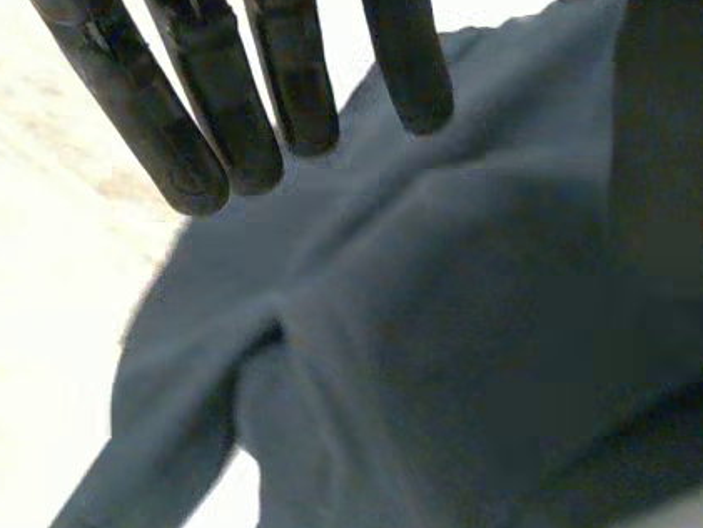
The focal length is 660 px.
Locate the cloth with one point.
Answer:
(446, 401)

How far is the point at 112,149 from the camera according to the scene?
68.4 cm

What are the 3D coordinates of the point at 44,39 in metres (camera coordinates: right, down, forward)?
(-0.302, -0.221, 0.651)

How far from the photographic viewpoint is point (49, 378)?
0.666 meters

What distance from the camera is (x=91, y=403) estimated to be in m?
0.669

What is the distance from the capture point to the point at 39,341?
66.1cm

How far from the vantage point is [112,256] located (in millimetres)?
688

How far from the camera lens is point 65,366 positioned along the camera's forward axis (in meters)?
0.672

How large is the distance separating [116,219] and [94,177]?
0.047 m

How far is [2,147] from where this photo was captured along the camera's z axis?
2.097ft

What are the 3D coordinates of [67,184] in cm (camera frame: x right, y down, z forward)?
(-28.4, -8.0, 66.7)

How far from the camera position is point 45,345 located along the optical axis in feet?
2.176
